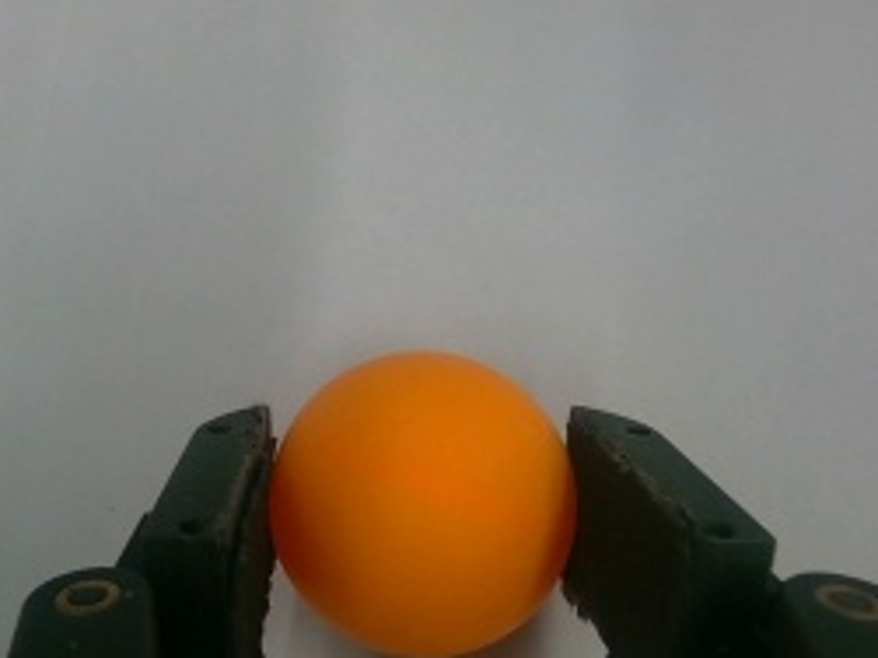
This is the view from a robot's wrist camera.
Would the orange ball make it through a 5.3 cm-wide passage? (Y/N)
Y.
